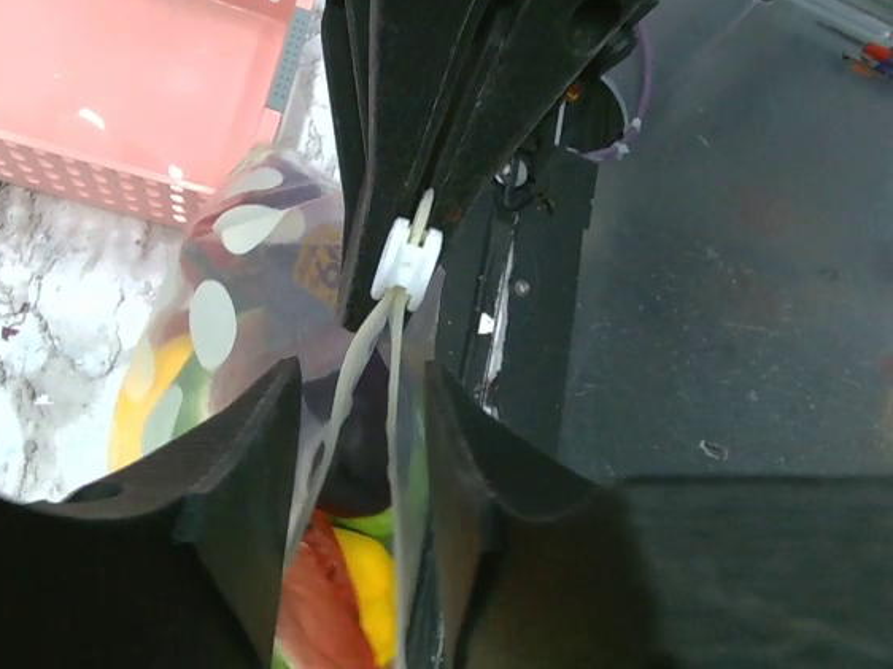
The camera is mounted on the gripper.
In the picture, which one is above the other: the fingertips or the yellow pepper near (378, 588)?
The fingertips.
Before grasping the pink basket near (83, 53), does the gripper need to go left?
Yes.
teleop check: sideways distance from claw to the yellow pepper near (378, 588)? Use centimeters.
right by 0.3
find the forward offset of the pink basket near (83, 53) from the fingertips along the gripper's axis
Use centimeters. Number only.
32.4
